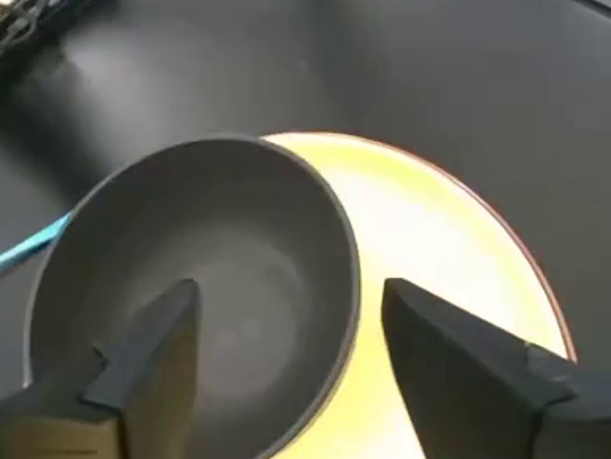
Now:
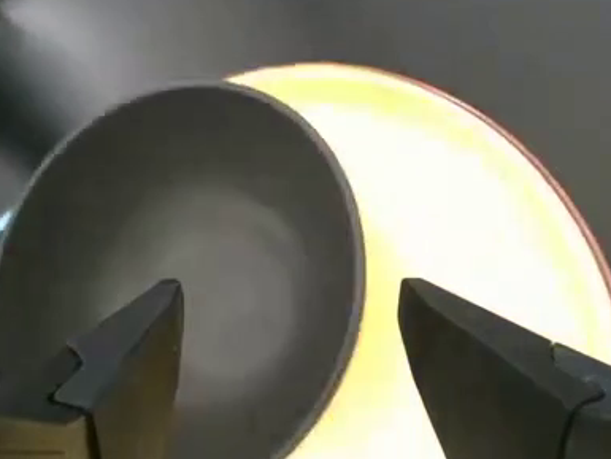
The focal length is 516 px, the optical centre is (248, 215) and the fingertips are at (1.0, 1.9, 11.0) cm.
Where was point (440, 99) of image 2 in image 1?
[438, 175]
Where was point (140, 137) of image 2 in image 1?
[178, 179]
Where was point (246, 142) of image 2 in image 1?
[270, 192]
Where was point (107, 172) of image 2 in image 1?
[145, 205]
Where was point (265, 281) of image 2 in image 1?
[271, 313]
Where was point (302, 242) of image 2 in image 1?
[307, 278]
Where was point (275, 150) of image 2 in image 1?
[291, 199]
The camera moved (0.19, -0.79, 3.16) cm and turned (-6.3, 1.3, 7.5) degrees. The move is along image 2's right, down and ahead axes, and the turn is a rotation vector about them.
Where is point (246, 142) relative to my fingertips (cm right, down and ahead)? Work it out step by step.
In image 1: (270, 192)
Lens distortion: small
With the camera's turn undone = (270, 192) rotated by (6.3, -1.3, -7.5) degrees = (252, 133)
Parallax in y = 133 - 142 = -9 px, too small to triangulate
Depth: about 19.5 cm
Right of the camera = (x - centre x) * depth / focal length = (246 - 248) * 19.5 / 516 = -0.1 cm
Down from the camera = (y - centre y) * depth / focal length = (142 - 215) * 19.5 / 516 = -2.8 cm
From the fingertips = (right, down, depth) - fingertips = (-0.1, -2.8, 19.5) - (1.0, 1.9, 11.0) = (-1.1, -4.7, 8.5) cm
Between the fingers? no
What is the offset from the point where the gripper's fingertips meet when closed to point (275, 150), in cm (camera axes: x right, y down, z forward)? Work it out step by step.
In image 1: (291, 199)
Lens distortion: small, but the point shifts too little to triangulate reliably
Depth: about 18.9 cm
Right of the camera = (x - centre x) * depth / focal length = (275 - 248) * 18.9 / 516 = 1.0 cm
Down from the camera = (y - centre y) * depth / focal length = (150 - 215) * 18.9 / 516 = -2.4 cm
From the fingertips = (right, down, depth) - fingertips = (1.0, -2.4, 18.9) - (1.0, 1.9, 11.0) = (0.0, -4.3, 7.9) cm
Between the fingers? no
